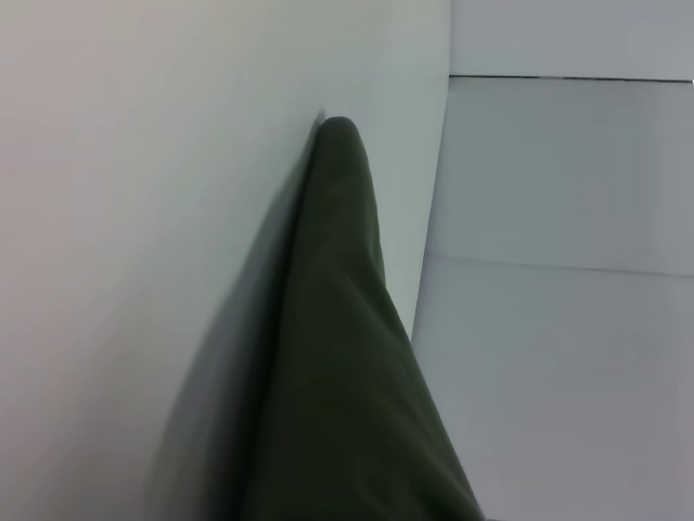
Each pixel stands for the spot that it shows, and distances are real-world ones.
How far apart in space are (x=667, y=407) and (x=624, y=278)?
193 mm

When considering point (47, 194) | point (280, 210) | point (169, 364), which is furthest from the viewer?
point (280, 210)

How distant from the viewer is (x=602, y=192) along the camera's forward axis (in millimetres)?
1038

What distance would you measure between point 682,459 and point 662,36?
653mm

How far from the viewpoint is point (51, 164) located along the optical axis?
123 millimetres

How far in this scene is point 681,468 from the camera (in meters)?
0.819

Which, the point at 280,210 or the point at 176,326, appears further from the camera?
the point at 280,210

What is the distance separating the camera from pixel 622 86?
1.138m

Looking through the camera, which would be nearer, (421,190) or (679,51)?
(421,190)

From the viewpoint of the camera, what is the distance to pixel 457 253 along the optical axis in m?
1.017

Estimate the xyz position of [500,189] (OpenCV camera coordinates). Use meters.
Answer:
(0.259, -0.121, 1.066)

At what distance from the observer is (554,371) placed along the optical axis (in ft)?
2.954

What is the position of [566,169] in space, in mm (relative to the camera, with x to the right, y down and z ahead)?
(365, -152, 1068)

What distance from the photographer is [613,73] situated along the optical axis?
113.0 centimetres

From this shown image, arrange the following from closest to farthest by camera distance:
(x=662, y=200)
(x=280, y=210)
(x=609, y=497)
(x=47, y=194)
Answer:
(x=47, y=194) → (x=280, y=210) → (x=609, y=497) → (x=662, y=200)

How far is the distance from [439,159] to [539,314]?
0.321 m

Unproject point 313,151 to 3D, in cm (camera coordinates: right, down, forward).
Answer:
(-1.2, -5.3, 30.6)

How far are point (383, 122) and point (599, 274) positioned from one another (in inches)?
22.76

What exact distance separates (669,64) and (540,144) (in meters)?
0.248

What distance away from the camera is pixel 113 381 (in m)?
0.151

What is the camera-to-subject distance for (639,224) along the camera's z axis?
3.286ft

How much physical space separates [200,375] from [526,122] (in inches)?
40.66

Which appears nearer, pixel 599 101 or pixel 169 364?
pixel 169 364
